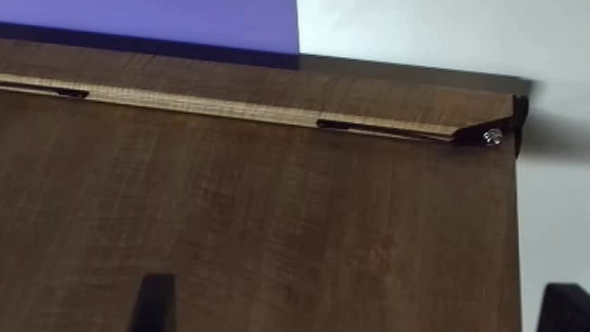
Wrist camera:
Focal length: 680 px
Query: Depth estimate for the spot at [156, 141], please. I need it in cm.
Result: 43.0
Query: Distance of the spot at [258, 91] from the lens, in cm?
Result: 44.3
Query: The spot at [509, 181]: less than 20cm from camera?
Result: no
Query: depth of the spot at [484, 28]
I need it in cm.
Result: 43.9
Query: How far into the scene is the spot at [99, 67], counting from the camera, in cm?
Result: 45.5
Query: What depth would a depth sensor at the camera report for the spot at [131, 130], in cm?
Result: 43.5
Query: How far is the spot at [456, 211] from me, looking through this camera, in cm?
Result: 39.9
